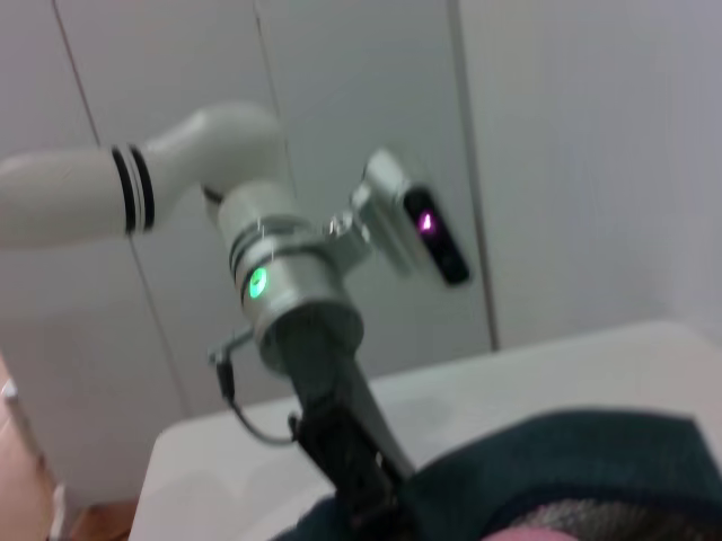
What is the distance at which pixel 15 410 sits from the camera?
2107mm

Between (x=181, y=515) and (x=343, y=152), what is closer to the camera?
(x=181, y=515)

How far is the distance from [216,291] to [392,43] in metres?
0.653

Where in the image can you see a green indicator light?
[257, 283]

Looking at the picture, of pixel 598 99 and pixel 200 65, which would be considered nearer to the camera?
pixel 598 99

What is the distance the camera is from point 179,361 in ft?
5.264

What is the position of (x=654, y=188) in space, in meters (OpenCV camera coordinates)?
(0.302, -0.089, 0.727)

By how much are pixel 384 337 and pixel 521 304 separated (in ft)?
1.280

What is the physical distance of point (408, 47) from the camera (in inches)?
51.92

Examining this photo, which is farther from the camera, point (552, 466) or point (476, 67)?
point (476, 67)

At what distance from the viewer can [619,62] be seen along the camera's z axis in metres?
0.734

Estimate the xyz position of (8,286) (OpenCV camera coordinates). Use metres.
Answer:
(-0.794, 0.030, 1.519)

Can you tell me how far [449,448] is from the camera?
628 mm

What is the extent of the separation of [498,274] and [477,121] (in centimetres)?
31.0

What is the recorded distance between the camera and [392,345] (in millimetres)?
1568

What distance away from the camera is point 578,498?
26.6 centimetres

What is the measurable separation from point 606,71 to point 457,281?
47.5 centimetres

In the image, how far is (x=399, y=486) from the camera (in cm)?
30.4
